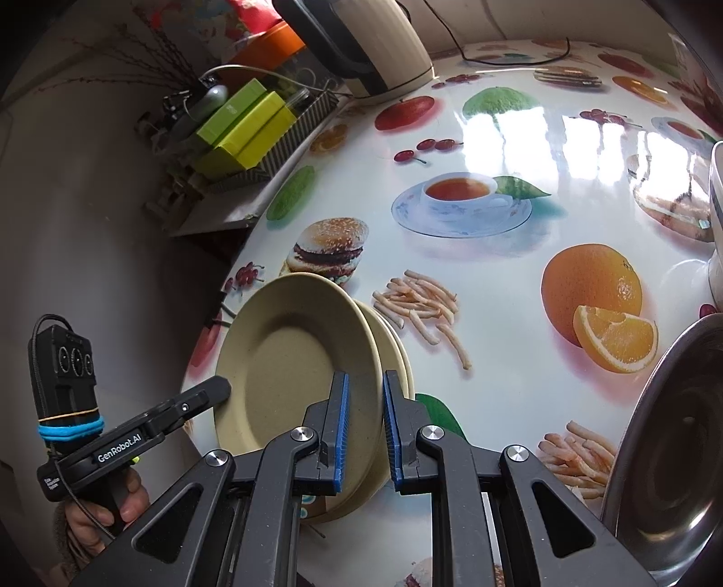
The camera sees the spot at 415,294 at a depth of 177 millimeters.
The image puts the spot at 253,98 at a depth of 368 millimeters.
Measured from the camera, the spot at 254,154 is 404 millimeters away.
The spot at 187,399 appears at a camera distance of 154 millimeters.
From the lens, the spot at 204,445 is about 230 millimeters away.
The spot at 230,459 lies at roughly 65 millimeters from the camera.
